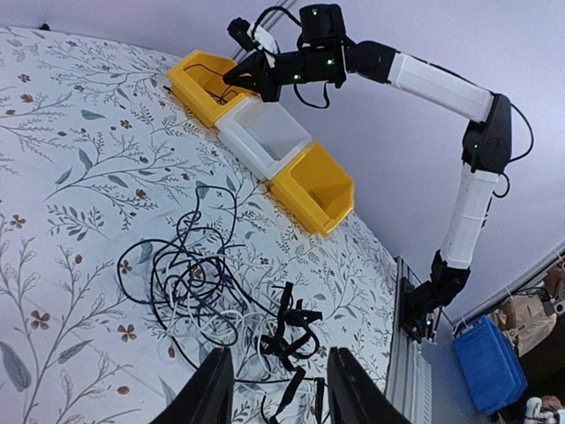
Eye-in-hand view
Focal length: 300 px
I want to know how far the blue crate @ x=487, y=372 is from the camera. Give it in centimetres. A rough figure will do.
~52 cm.
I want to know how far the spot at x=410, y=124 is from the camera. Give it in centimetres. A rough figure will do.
~69 cm.
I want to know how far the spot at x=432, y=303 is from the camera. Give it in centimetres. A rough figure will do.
~54 cm.
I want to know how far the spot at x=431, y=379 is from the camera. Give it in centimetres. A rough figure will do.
~44 cm.
